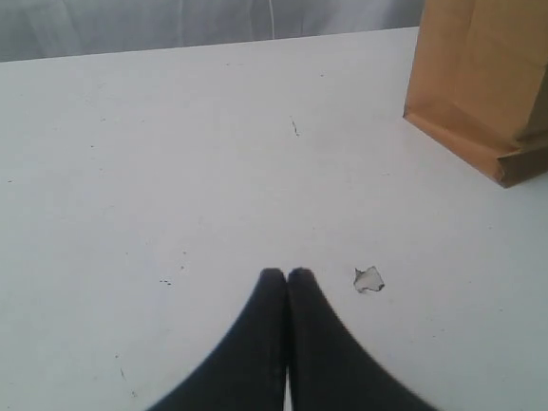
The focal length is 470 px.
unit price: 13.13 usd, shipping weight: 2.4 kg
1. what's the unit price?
13.13 usd
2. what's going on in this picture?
a dark pointed gripper is over a mostly bare, scuffed white surface, with a brown paper-like bag or box partly in view at the edge.
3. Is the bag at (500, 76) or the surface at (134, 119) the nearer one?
the bag at (500, 76)
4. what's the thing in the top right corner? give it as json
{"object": "brown paper-like bag or box"}
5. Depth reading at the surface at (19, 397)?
26.9cm
